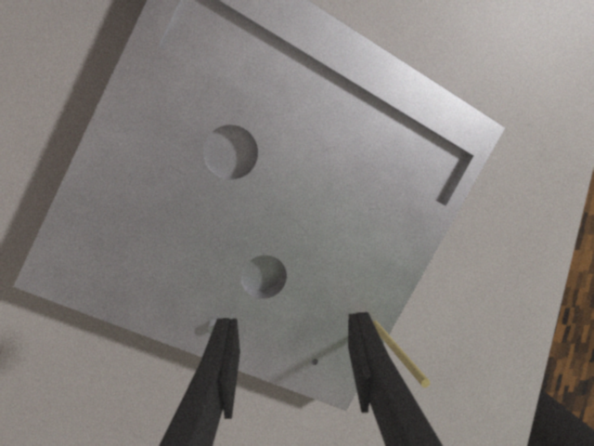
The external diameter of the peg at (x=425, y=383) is 0.4 cm.
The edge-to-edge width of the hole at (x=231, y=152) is 2.8 cm.
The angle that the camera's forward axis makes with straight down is 17°.
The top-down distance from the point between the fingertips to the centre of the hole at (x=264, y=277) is 2.5 cm.
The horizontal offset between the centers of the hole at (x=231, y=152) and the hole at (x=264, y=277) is 7.0 cm.
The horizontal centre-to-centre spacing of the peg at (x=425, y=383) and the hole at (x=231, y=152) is 13.0 cm.
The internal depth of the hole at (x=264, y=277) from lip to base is 1.3 cm.
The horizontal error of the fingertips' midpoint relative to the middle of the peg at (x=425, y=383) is 9.2 cm.
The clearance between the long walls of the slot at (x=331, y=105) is 3.3 cm.
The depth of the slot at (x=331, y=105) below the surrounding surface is 0.7 cm.
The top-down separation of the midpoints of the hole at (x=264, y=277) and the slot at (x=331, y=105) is 9.8 cm.
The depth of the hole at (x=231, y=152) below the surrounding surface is 1.1 cm.
